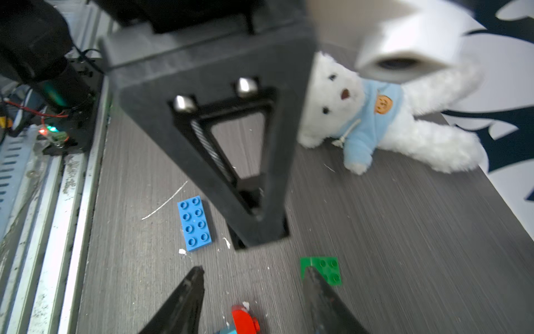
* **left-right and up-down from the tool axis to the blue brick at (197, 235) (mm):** 82 left, then 99 down
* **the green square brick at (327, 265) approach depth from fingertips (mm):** 108
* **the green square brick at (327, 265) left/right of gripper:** right
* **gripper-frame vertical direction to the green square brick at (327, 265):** down
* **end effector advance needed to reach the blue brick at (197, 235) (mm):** 123
